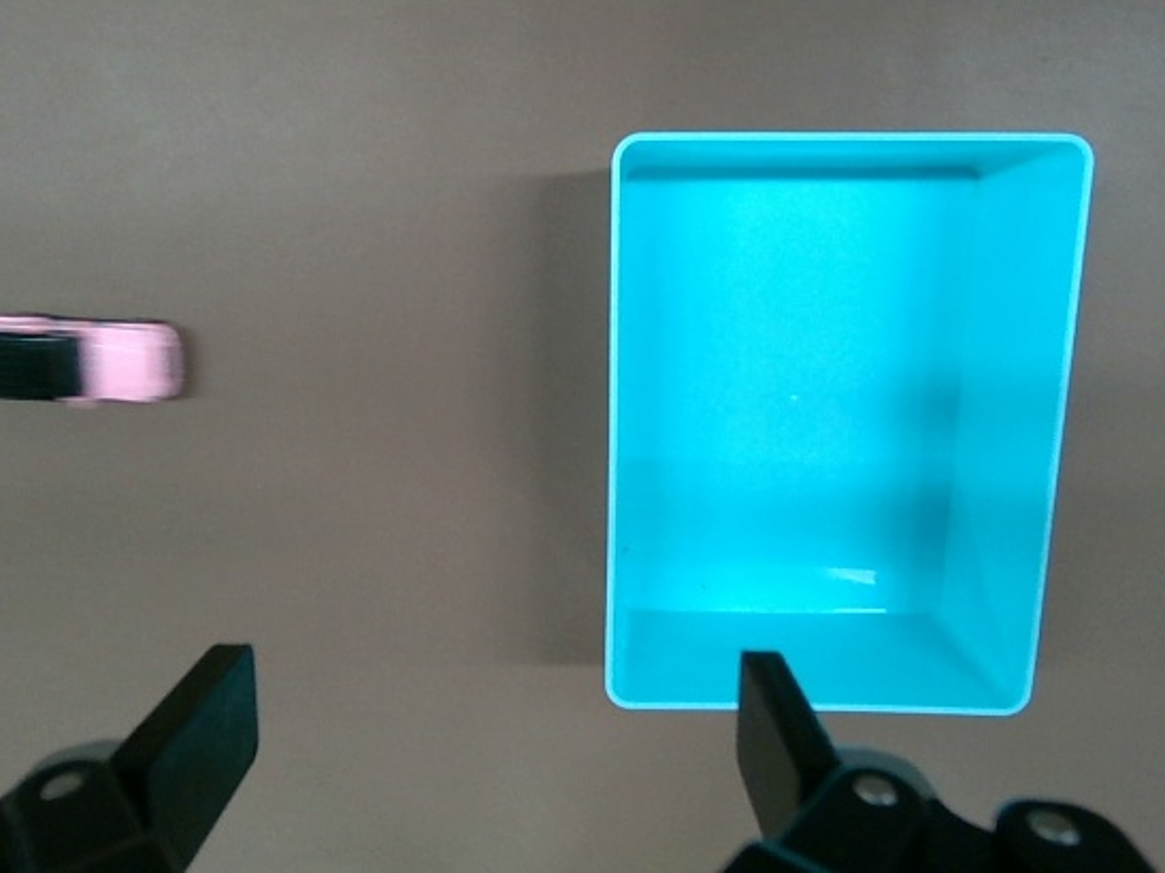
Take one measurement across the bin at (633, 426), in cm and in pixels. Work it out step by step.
Physical span ≈ 23.4 cm
Edge pixels: (610, 418), (1063, 425)
Span in pixels = √((1063 − 610)² + (425 − 418)²) = 453 px
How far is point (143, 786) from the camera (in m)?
0.112
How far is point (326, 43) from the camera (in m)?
0.463
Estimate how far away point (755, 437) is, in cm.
49.5
